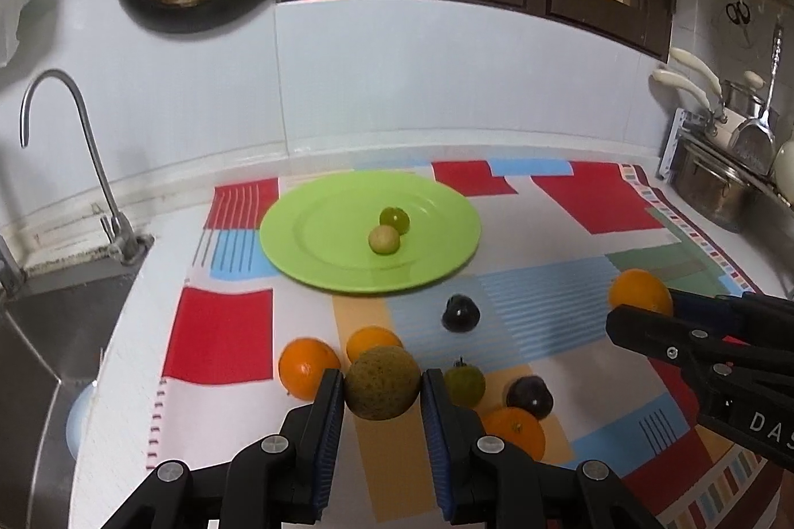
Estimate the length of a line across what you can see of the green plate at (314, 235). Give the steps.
Actual span ~ 21.0 cm
Edges: (259, 232), (480, 232)
Span in pixels = 480 - 259 = 221 px
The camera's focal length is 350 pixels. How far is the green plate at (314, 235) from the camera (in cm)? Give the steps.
Depth = focal length * actual span / span in pixels = 350 * 21.0 / 221 = 33.3 cm
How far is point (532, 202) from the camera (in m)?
0.41
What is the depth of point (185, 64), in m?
0.31
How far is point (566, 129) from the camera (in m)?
0.47
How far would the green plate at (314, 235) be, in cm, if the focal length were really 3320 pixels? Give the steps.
Depth = focal length * actual span / span in pixels = 3320 * 21.0 / 221 = 315.5 cm
